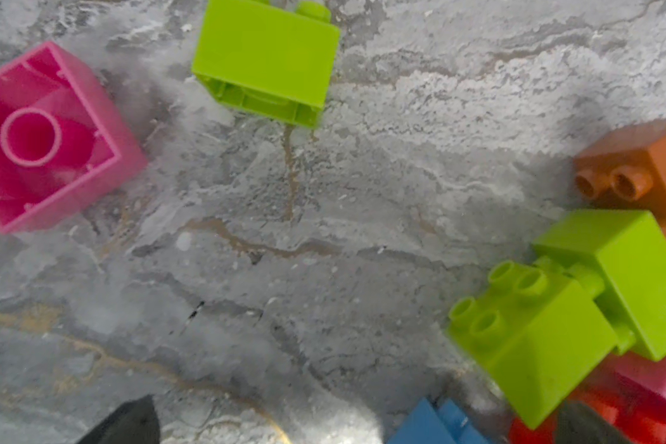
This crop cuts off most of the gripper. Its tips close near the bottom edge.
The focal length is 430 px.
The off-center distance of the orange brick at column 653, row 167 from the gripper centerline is 7.9 cm right.
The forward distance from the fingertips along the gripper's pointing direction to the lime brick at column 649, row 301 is 2.3 cm.
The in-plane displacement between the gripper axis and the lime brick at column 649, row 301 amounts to 7.6 cm right and 1.4 cm up.
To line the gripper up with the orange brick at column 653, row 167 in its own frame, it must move 4.2 cm up.
